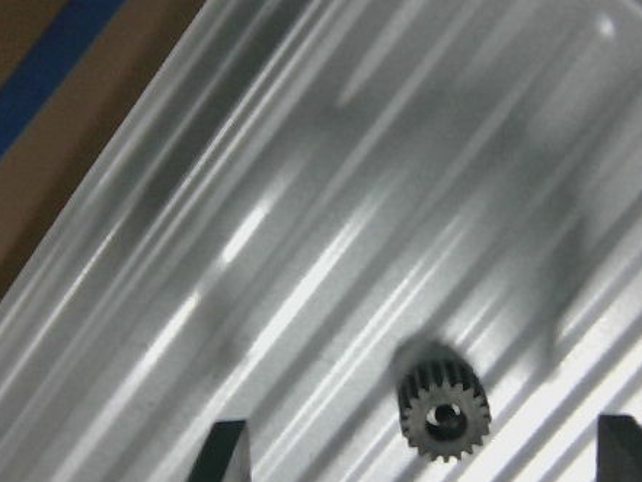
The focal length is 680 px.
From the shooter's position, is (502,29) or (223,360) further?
(223,360)

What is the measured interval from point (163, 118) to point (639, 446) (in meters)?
0.12

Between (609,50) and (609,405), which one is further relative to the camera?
(609,405)

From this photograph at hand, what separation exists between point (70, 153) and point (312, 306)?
6.8 centimetres

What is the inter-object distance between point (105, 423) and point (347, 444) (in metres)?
0.06

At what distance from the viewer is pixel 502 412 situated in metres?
0.17

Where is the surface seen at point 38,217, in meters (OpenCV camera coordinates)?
(-0.068, -0.006, 0.168)

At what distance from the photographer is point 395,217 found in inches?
6.29

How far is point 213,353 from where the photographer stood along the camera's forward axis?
171 millimetres

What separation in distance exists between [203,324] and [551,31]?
0.352ft

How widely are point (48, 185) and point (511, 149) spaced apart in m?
0.11

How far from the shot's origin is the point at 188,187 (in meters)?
0.16

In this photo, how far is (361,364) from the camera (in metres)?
0.17

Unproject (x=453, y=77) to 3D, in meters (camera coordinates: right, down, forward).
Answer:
(0.030, -0.037, 0.151)

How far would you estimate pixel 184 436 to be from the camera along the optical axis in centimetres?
17.7

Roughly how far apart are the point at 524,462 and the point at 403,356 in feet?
0.14

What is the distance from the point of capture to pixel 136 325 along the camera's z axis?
0.17m

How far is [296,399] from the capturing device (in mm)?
173

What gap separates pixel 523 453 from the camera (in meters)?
0.17

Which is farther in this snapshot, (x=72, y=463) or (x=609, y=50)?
(x=72, y=463)

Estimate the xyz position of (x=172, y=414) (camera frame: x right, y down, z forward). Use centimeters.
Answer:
(-3.7, 4.3, 17.6)
